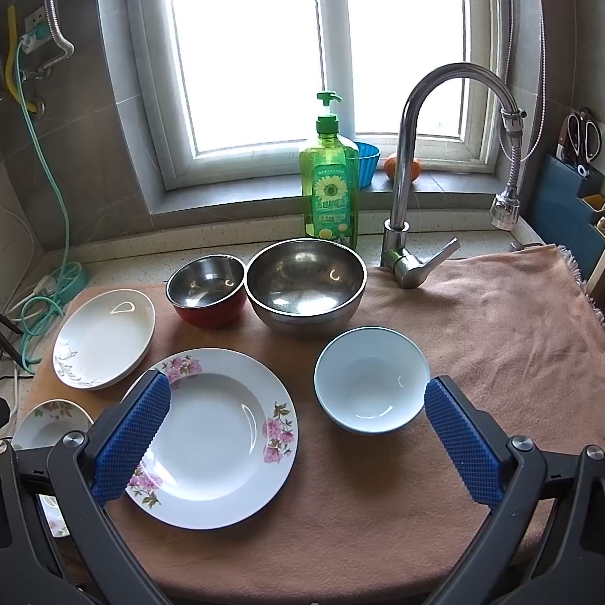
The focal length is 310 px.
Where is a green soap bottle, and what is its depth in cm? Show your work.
Location: (328, 159)
Edges: (299, 170), (359, 170)
Apparent size = 359 − 299 = 60 px
Real size ≈ 8.7 cm
Depth = focal length × real size / apparent size = 310 × 8.7 / 60 = 45.0 cm
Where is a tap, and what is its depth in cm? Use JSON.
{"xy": [409, 270], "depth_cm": 40.1}
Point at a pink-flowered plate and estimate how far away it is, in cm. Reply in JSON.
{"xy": [222, 451], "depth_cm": 27.2}
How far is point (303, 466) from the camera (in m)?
0.263
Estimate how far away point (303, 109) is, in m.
0.569
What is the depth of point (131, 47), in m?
0.402
